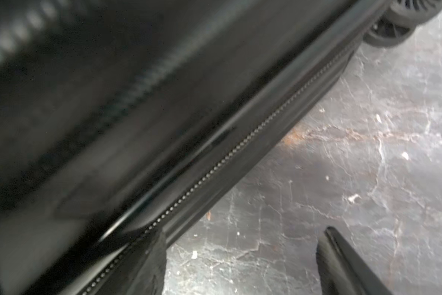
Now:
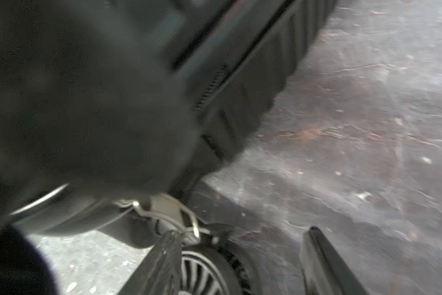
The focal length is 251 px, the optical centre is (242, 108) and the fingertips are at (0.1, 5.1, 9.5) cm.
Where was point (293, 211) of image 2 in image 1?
[288, 223]
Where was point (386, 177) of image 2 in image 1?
[372, 176]
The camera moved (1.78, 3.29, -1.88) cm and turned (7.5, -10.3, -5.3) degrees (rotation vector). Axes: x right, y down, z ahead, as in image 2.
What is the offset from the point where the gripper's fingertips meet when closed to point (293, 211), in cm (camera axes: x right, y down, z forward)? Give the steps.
Match in image 1: (288, 223)
Lens distortion: small
With the camera's turn undone = (288, 223) rotated by (-7.5, 10.3, 5.3) degrees = (328, 279)
Shift in y = 279 - 211 = 68 px
Pixels from centre = 279 - 108 = 171 px
Depth = (focal length * move down - pixels from centre * move ahead) / shift = (251 * 3.29 - 171 * (-1.88)) / 68 = (825.79 - (-321.48)) / 68 = 1147.27 / 68 = 16.9 cm
Right of the camera: about 3.5 cm
Down from the camera: about 6.5 cm
Offset = (right, down, depth) - fingertips = (3.5, 6.5, 16.9) - (0.1, 5.1, 9.5) = (3.4, 1.4, 7.4) cm
Would closing now pinch that exact spot? no
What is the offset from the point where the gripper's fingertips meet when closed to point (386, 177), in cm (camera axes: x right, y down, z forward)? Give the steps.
Match in image 1: (372, 176)
Lens distortion: small
With the camera's turn undone = (372, 176) rotated by (-7.5, 10.3, 5.3) degrees = (435, 240)
Shift in y = 240 - 177 = 63 px
Pixels from centre = 240 - 108 = 132 px
Depth = (focal length * move down - pixels from centre * move ahead) / shift = (251 * 3.29 - 132 * (-1.88)) / 63 = (825.79 - (-248.16)) / 63 = 1073.95 / 63 = 17.0 cm
Right of the camera: about 9.8 cm
Down from the camera: about 4.3 cm
Offset = (right, down, depth) - fingertips = (9.8, 4.3, 17.0) - (0.1, 5.1, 9.5) = (9.7, -0.8, 7.5) cm
Would closing now pinch that exact spot? no
